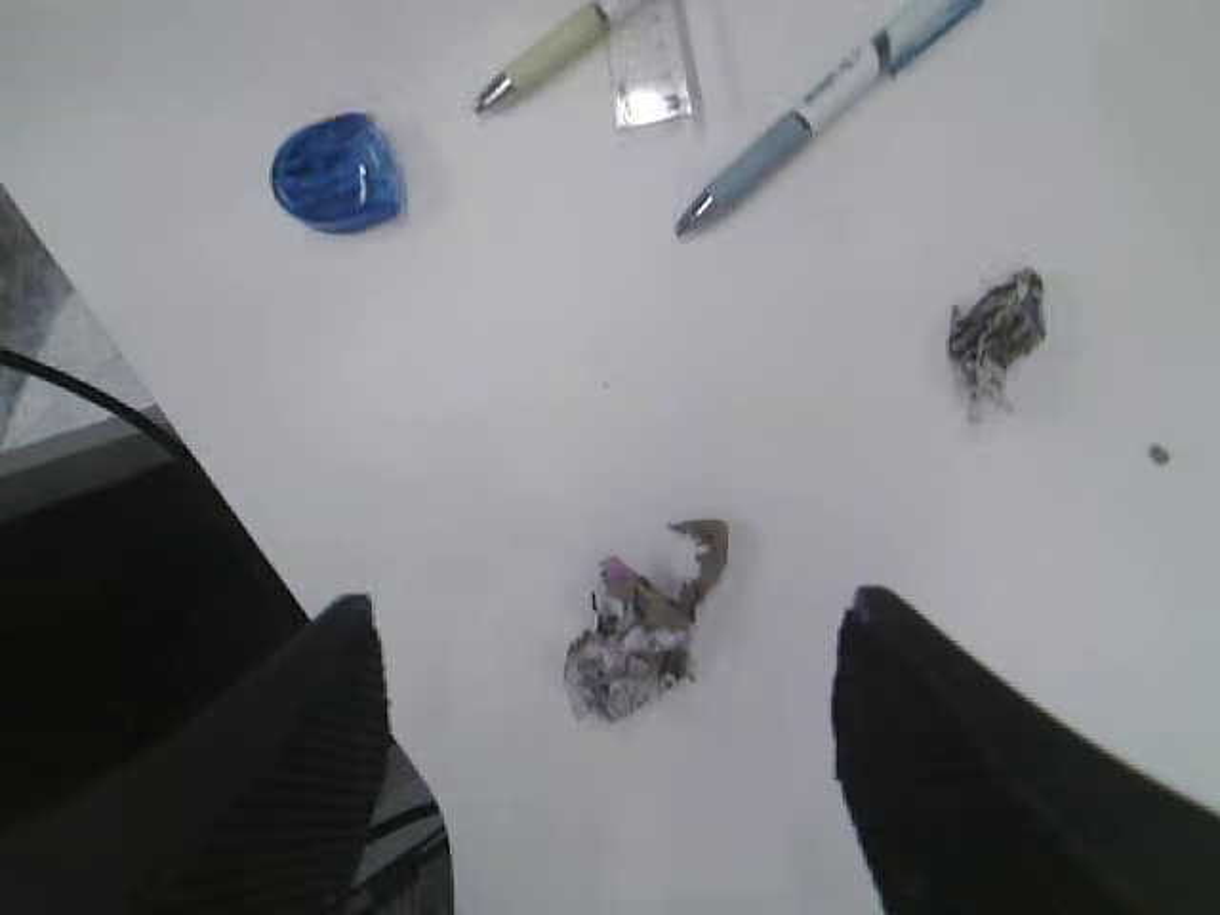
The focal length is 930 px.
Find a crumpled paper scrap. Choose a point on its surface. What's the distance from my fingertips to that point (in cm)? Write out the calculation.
Where the fingertips would meet: pixel (605, 619), depth ≈ 12.1 cm
Crumpled paper scrap: pixel (647, 631), depth ≈ 29.7 cm
Ahead = object depth − fingertip depth = 29.7 − 12.1 = 17.6 cm
Right of the fingertips ≈ 1.2 cm
Down from the fingertips ≈ 4.1 cm
Total distance = √(ahead² + right² + down²) = √(17.6² + 1.2² + 4.1²) = 18.1 cm
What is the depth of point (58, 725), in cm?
50.1
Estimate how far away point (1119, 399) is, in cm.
30.6
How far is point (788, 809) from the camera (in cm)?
30.7
